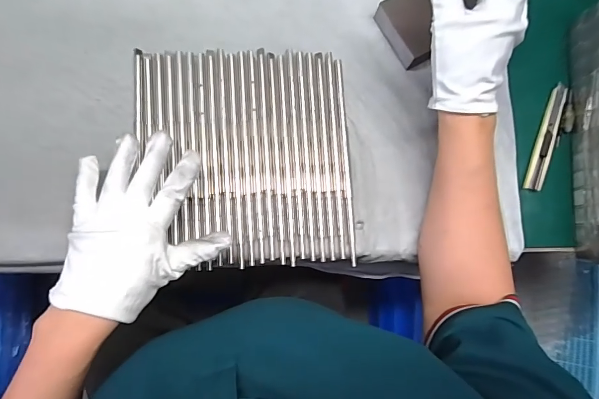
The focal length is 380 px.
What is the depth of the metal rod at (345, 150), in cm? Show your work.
Opposite edges: (337, 59), (354, 266)
Actual span parallel to the image plane ~ 21.7 cm
Span in pixels = sqrt((354 - 337)**2 + (266 - 59)**2) = 208 px
Depth = focal length * actual span / span in pixels = 380 * 21.7 / 208 = 39.6 cm
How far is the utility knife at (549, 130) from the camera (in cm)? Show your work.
Opposite edges: (567, 87), (534, 192)
Actual span parallel to the image plane ~ 12.4 cm
Span in pixels = sqrt((567 - 534)**2 + (192 - 87)**2) = 110 px
Depth = focal length * actual span / span in pixels = 380 * 12.4 / 110 = 42.8 cm
